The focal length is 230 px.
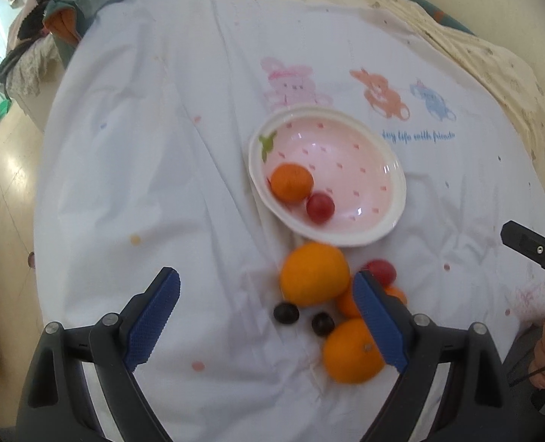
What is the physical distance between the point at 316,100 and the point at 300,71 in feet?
0.244

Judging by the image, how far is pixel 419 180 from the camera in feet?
0.949

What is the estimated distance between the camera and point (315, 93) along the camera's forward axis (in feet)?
1.077

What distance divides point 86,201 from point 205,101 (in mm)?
201

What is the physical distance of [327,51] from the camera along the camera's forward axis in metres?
0.379

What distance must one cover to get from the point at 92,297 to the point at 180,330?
9.2cm

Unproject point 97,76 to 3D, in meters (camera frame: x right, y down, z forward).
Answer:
(-0.265, -0.214, 0.225)

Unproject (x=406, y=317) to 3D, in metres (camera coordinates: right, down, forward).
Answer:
(0.051, 0.037, 0.072)

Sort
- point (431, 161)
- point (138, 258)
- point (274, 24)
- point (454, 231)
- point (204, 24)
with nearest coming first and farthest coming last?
point (138, 258)
point (454, 231)
point (431, 161)
point (204, 24)
point (274, 24)

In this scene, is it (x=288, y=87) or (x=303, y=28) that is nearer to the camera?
(x=288, y=87)

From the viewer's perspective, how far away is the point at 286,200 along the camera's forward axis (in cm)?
24.2

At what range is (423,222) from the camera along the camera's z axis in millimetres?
264

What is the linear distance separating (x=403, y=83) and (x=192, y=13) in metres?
0.499

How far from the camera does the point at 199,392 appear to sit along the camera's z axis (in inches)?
5.88

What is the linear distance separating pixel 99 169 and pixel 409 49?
2.740 ft

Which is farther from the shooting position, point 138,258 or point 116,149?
point 116,149

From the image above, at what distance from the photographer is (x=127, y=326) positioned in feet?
0.207

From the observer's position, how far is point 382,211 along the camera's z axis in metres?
0.257

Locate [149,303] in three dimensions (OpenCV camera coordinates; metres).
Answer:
(-0.048, 0.033, 0.079)

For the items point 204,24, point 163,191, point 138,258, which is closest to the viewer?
point 138,258

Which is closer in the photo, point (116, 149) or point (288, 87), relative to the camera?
point (116, 149)

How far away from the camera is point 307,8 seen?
48.3 centimetres

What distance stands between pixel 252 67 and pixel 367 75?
23.0 cm
